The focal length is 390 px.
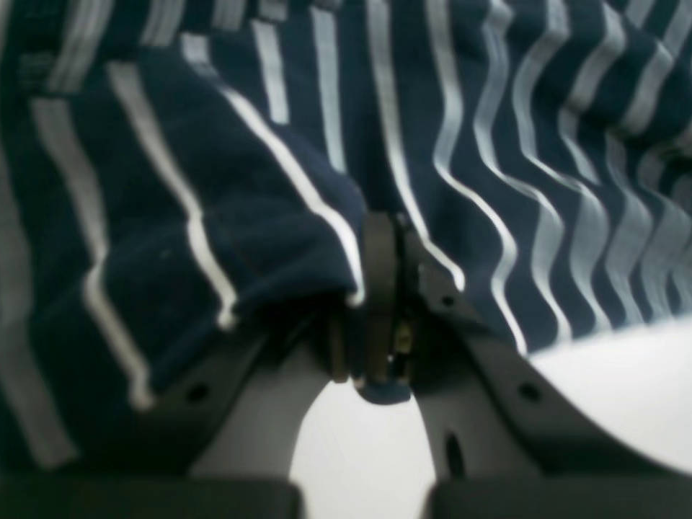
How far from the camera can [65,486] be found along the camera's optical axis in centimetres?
4.3

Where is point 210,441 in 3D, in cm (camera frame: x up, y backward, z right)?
(-2.5, -5.5, -1.9)

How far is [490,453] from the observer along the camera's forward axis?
0.201ft

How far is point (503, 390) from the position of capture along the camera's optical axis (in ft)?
0.200

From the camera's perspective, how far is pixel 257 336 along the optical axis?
76mm

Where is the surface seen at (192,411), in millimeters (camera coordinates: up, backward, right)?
(-23, -60, -23)

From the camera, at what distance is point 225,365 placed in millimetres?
69

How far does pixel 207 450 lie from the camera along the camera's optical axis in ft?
0.179

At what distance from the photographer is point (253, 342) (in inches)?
2.93

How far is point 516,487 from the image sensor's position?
0.040 metres

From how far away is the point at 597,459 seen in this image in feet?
0.163

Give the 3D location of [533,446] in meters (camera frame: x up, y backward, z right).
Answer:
(-0.026, -0.052, 0.026)
